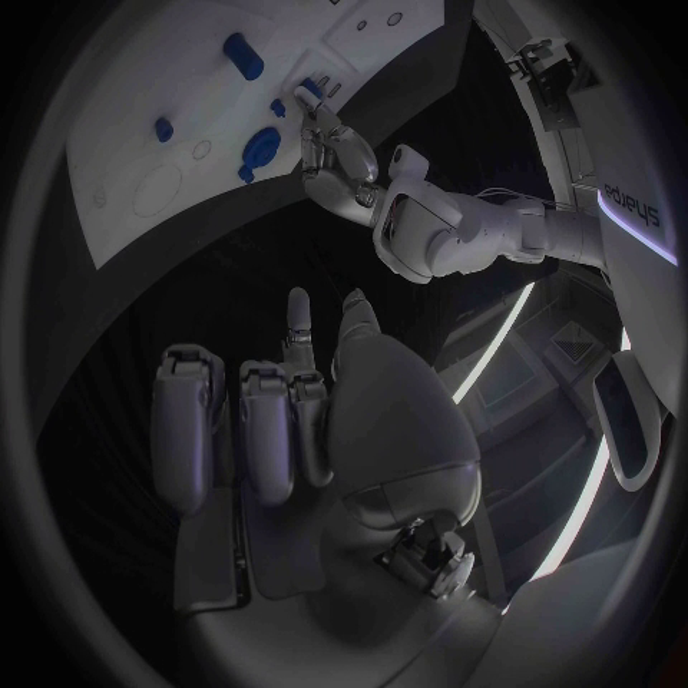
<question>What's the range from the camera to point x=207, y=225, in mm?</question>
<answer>Looks like 292 mm.</answer>
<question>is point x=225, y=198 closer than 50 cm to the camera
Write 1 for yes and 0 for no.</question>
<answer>1</answer>
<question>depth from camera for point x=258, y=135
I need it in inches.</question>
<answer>About 7.4 in from the camera.</answer>
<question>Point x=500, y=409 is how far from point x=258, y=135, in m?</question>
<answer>About 2.799 m, straight-line.</answer>
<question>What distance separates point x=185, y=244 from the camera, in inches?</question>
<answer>Estimated at 10.8 in.</answer>
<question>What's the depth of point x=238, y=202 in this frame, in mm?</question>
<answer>Around 321 mm.</answer>
